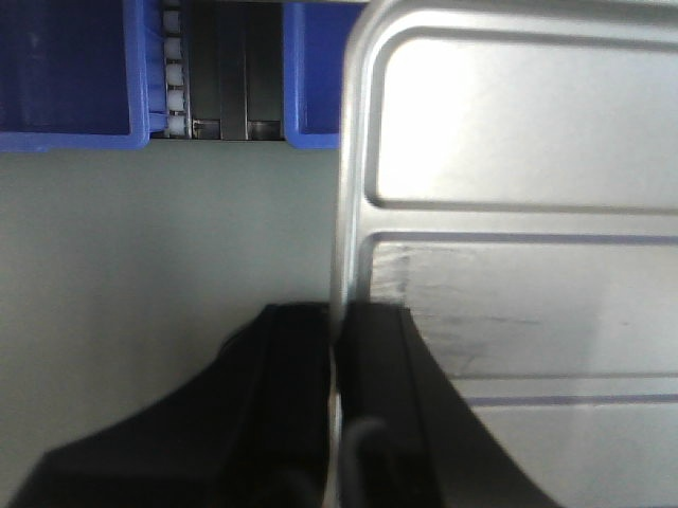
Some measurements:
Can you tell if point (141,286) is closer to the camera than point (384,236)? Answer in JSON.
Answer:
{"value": false}
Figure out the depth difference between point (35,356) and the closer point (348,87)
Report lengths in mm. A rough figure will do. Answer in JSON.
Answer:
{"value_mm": 796}
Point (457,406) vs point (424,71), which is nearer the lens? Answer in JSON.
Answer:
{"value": "point (457,406)"}
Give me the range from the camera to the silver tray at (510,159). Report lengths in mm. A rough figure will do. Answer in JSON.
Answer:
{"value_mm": 126}
